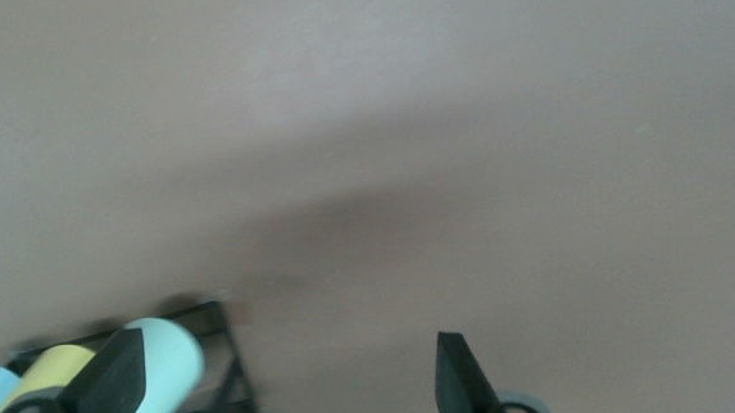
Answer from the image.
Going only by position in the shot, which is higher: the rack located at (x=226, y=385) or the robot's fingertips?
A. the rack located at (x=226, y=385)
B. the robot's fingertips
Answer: B.
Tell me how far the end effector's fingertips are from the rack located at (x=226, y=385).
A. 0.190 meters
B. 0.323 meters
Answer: B.
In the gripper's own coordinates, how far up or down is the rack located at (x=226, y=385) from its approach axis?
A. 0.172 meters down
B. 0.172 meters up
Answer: A.
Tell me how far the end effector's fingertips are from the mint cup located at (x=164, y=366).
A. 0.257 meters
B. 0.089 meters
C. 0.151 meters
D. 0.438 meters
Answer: A.
